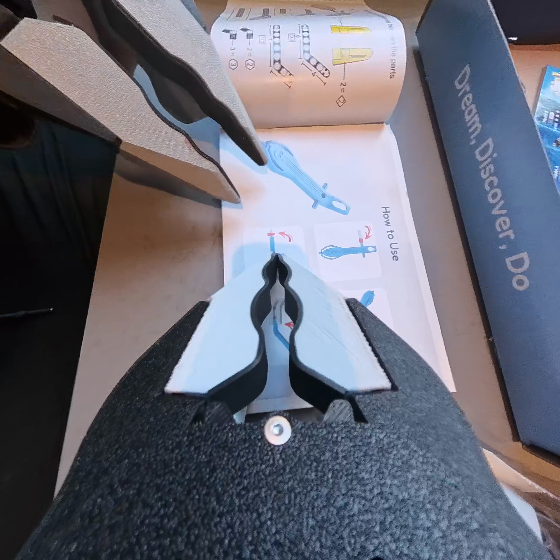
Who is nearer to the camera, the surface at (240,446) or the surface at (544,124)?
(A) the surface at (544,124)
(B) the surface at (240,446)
B
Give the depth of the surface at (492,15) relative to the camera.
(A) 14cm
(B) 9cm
A
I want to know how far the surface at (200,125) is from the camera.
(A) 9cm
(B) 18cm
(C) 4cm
B
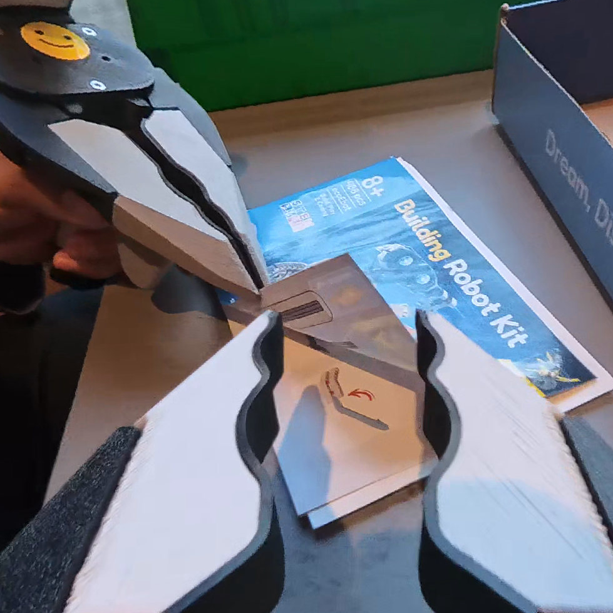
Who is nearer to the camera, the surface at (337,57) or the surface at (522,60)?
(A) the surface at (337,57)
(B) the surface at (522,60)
B
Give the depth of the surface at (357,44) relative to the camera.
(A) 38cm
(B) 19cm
A
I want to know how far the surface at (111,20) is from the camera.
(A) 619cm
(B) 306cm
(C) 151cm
B
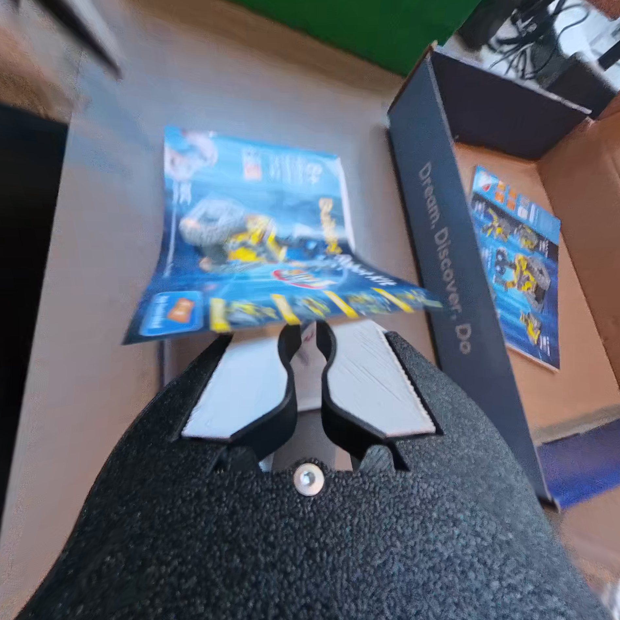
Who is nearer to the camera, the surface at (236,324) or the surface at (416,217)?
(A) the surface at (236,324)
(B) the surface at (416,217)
A
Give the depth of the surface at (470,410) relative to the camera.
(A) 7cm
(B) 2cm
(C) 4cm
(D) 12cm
A
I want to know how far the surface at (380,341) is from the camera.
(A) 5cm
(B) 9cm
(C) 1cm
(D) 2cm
B
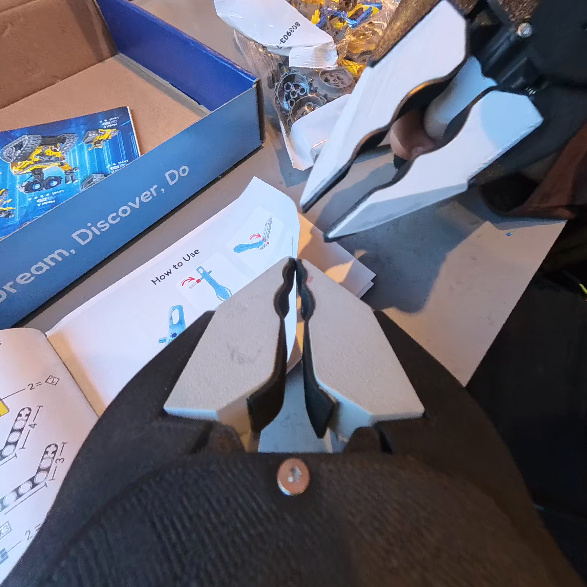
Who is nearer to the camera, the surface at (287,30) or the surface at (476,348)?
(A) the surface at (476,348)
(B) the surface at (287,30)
A
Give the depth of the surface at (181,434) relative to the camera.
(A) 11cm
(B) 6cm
B
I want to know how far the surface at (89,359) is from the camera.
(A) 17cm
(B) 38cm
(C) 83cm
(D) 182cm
A
